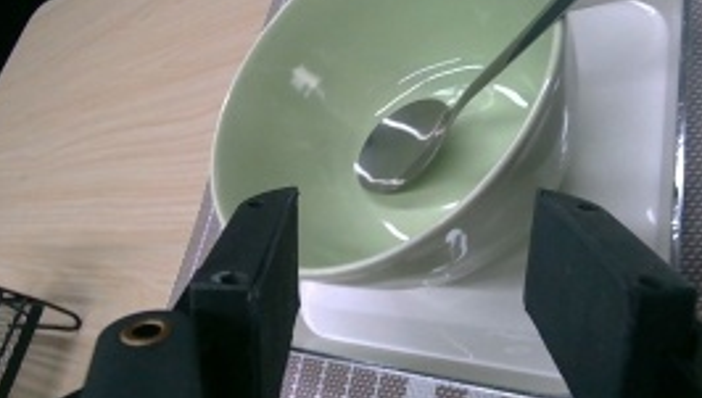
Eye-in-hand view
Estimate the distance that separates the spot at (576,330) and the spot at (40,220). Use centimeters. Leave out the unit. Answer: 44.6
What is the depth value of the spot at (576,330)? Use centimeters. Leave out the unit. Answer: 8.3
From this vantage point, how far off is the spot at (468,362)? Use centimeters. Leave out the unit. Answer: 18.1
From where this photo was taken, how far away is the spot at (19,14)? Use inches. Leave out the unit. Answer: 45.3
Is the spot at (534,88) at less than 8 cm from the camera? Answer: No.
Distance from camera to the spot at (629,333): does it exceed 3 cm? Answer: Yes.
